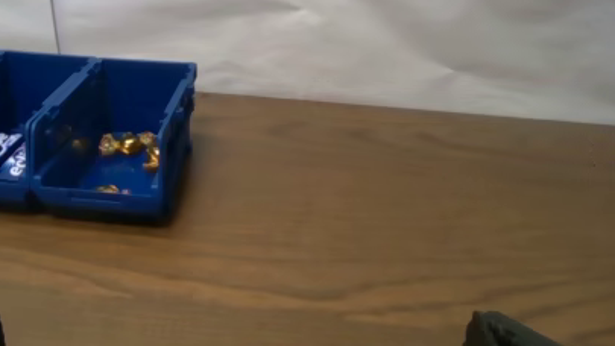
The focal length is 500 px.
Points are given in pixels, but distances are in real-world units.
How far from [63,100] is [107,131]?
102 mm

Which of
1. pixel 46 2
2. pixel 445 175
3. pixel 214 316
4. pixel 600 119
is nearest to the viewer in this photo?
pixel 214 316

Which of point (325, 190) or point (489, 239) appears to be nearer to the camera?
point (489, 239)

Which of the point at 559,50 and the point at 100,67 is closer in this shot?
the point at 100,67

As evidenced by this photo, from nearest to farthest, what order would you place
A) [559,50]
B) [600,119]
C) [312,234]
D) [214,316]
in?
[214,316], [312,234], [559,50], [600,119]

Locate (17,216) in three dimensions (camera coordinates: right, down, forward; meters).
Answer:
(-0.228, 0.034, 0.364)

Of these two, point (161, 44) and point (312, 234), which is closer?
point (312, 234)

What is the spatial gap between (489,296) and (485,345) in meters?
0.29

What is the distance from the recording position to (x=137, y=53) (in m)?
0.57

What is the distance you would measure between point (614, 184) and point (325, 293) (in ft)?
1.14

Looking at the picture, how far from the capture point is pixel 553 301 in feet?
1.22

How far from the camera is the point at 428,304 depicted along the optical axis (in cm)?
35.2

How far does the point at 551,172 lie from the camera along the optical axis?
0.54 metres

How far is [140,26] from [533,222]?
17.78 inches

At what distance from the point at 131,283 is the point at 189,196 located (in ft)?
0.36

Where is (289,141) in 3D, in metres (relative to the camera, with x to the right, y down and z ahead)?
(-0.021, -0.033, 0.526)

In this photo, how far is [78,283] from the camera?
31.8 cm

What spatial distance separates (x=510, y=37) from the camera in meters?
0.59

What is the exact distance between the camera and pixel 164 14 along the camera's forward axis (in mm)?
550

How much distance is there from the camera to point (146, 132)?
0.49m

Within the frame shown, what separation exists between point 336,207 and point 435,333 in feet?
0.45

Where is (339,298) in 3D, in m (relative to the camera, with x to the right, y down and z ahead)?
(0.020, 0.084, 0.343)

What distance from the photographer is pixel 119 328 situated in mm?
293
